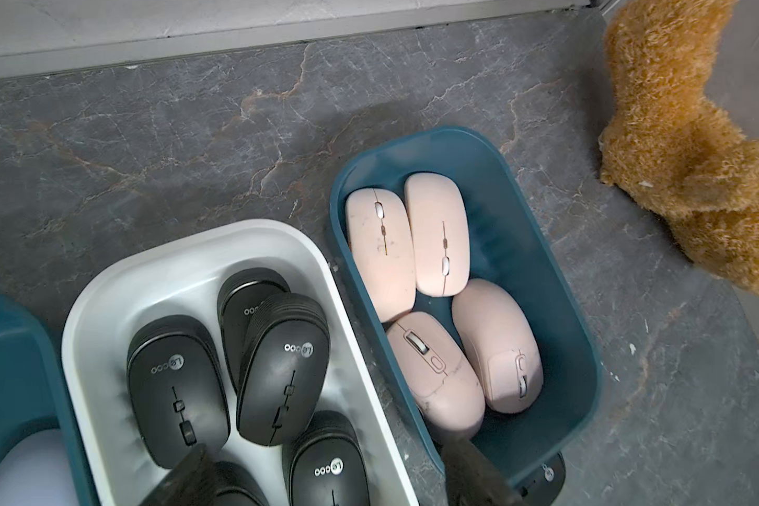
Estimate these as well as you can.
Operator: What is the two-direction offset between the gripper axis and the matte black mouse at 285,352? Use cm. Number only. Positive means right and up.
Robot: [-3.0, -6.0]
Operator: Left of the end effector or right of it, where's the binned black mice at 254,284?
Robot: left
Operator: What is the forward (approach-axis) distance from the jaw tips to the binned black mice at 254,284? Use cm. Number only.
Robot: 16.4
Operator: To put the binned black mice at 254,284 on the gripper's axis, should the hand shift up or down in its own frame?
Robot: down
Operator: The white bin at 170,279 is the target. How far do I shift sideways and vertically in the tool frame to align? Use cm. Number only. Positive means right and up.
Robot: [-11.5, -3.2]
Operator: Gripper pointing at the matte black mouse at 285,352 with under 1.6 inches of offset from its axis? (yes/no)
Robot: No.
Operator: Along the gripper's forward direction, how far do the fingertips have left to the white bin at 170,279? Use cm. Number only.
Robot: 15.8
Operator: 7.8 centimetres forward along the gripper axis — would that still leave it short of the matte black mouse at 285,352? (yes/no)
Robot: Yes.
